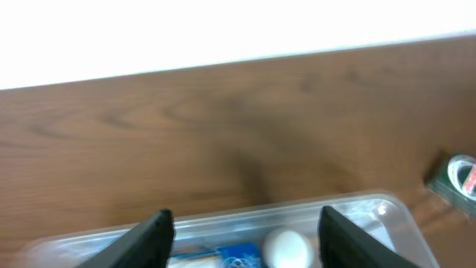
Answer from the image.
**find the forward offset of the small green box seen at (451,182) from the fingertips along the tool axis
Give it in millimetres.**
That'd be 175 millimetres.

**With respect to the gripper, is the small green box seen at (451,182) located on the left or on the right?**
right

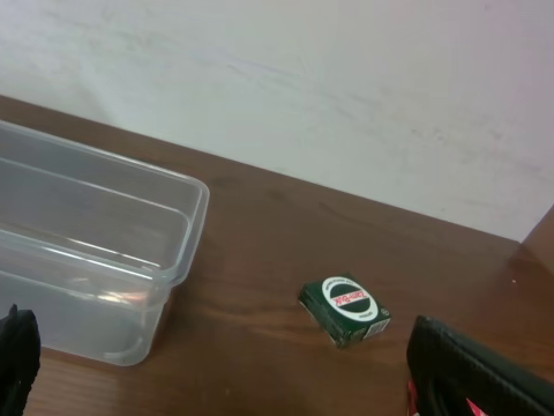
**find the forward offset of the small green box seen at (350,316) from the fingertips along the tool axis
Give it in millimetres.**
That'd be 193 millimetres.

**With respect to the gripper, is the small green box seen at (350,316) located on the left or on the right?**
right

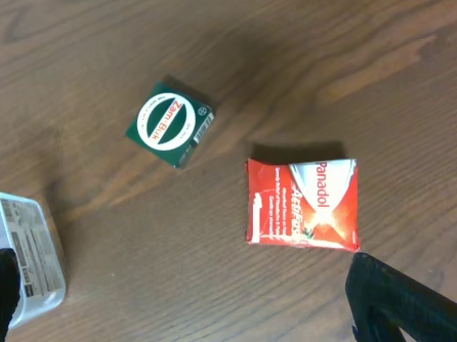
**find the forward offset of the small green box seen at (168,128) from the fingertips along the tool axis
Give it in millimetres.**
That'd be 218 millimetres.

**With respect to the gripper, is the small green box seen at (168,128) located on the left or on the right?**
left

